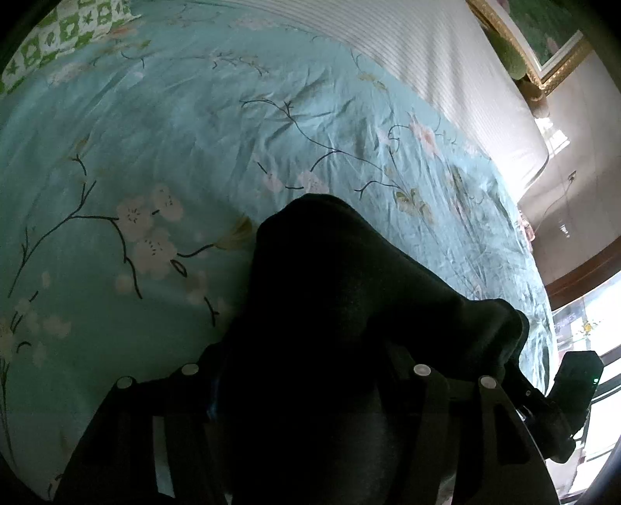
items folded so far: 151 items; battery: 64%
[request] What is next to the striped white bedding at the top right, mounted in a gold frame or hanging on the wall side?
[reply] A gold-framed picture or mirror
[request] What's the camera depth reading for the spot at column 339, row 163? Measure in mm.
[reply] 221 millimeters
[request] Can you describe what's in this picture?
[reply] A black cloth is held in front of black gripper parts over a bed with a light blue floral cover, with a gold-framed picture or mirror and a bright window at the right.
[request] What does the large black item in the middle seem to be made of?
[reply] Soft fabric
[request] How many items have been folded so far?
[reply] 151 items
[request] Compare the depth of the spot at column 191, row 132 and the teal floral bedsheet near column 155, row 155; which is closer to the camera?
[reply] the teal floral bedsheet near column 155, row 155
